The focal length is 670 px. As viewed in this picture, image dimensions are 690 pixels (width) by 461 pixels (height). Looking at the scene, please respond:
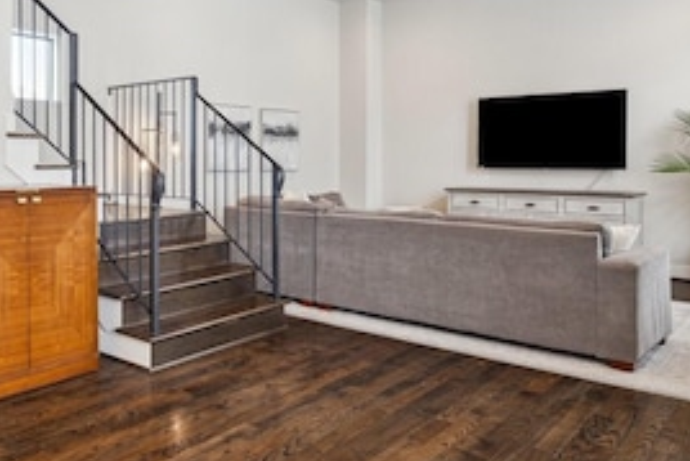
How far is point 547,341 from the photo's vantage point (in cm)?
496

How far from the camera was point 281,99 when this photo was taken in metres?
8.61

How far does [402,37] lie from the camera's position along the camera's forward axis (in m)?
9.64

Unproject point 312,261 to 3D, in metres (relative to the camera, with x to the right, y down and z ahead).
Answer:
(-0.33, 0.25, 5.80)

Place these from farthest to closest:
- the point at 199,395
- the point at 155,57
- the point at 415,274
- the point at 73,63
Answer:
the point at 155,57, the point at 415,274, the point at 73,63, the point at 199,395

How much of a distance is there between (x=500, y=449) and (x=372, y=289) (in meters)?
2.29

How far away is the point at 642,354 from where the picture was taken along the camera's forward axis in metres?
4.85

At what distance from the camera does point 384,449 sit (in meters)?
3.23

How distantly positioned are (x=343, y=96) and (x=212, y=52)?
8.80 ft

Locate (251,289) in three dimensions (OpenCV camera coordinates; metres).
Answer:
(-0.79, 0.46, 5.38)

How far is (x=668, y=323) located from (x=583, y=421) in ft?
6.39

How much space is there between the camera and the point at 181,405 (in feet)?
11.5

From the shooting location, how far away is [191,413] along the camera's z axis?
134 inches

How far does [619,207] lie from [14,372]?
22.1ft

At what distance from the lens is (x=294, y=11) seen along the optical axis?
28.7 feet

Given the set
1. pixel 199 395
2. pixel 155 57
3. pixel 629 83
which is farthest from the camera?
pixel 629 83

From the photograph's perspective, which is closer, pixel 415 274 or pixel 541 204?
pixel 415 274

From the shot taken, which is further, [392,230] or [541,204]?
[541,204]

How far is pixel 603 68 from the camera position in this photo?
8.55 metres

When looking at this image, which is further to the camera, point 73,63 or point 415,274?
point 415,274

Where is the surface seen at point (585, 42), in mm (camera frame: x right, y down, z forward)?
(2599, -2216, 8600)

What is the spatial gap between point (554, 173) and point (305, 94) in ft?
10.2

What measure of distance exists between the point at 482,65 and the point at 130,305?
20.8 feet
